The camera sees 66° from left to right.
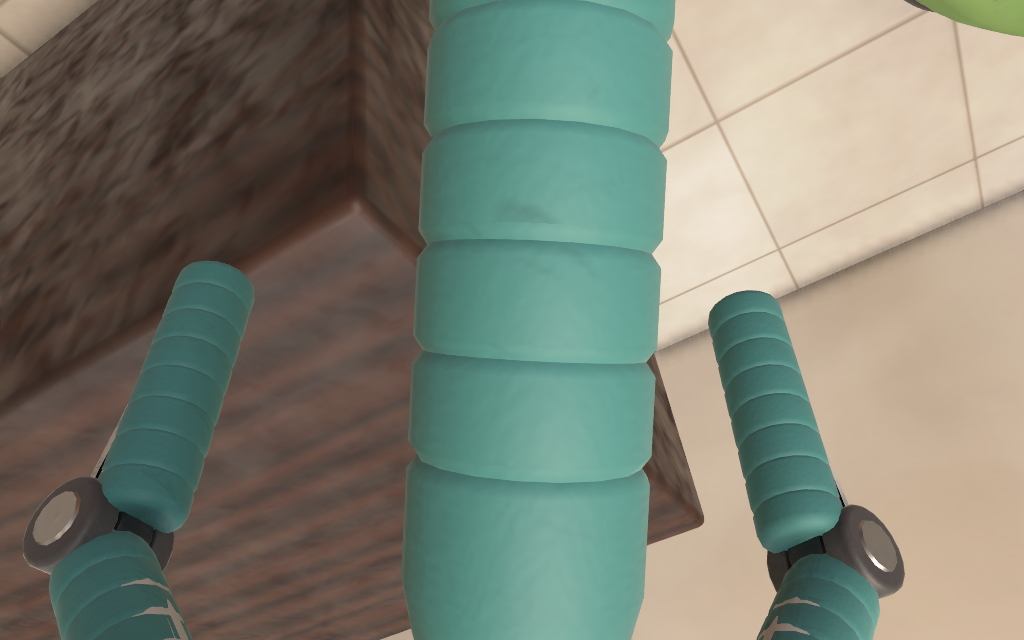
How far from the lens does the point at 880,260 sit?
1.28 metres

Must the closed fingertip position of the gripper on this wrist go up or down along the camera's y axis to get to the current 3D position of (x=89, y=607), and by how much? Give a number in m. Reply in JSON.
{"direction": "down", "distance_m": 0.060}

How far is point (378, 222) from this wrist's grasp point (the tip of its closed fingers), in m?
0.25

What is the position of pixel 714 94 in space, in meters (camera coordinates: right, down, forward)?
(0.259, -0.288, 1.003)

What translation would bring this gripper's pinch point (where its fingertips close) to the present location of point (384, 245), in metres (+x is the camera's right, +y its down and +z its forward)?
(-0.058, -0.012, 0.247)

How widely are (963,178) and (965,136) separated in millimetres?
87

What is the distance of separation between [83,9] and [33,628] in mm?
607

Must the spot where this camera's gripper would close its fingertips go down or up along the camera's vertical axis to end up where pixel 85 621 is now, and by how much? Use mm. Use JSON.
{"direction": "down", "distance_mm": 62}

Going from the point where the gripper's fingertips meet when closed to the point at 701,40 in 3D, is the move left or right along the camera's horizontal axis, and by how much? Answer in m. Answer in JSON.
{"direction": "right", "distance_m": 0.230}

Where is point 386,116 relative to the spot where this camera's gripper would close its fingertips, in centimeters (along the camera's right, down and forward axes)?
(-6.5, -8.6, 29.6)

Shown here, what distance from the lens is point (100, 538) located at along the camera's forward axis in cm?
11.0

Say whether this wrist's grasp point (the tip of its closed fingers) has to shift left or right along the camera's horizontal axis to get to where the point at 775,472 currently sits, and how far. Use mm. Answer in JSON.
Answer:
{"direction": "right", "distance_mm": 45}

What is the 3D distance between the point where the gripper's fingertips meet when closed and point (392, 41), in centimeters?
39.6

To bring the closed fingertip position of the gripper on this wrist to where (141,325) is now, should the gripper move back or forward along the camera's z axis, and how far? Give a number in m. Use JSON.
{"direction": "forward", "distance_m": 0.273}

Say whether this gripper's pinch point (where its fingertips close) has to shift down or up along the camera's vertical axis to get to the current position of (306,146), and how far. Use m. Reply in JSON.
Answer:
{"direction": "up", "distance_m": 0.065}

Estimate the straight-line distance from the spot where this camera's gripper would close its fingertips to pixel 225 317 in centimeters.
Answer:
5.3

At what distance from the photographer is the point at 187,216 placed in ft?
1.43

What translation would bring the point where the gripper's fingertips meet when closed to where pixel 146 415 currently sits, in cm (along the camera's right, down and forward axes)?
(-5.3, 3.8, -0.8)

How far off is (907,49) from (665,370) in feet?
2.06

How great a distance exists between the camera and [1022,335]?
3.631 ft
